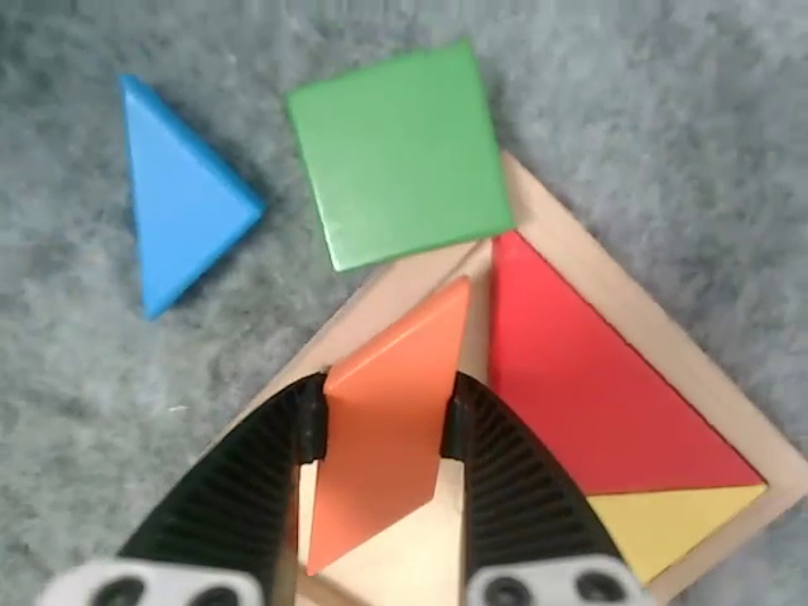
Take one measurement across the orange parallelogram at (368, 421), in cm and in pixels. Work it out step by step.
Real span ≈ 2.5 cm
Edge pixels: (327, 413), (441, 435)
Span in pixels = √((441 - 327)² + (435 - 413)²) = 116 px
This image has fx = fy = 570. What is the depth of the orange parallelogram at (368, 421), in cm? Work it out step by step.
Distance from the camera = focal length · real span / span in pixels = 570 · 2.5 / 116 = 12.3 cm
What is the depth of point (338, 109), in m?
0.105
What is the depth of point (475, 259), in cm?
12.7
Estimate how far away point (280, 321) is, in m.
0.131
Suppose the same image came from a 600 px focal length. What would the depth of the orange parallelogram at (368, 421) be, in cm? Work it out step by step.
Distance from the camera = focal length · real span / span in pixels = 600 · 2.5 / 116 = 12.9 cm
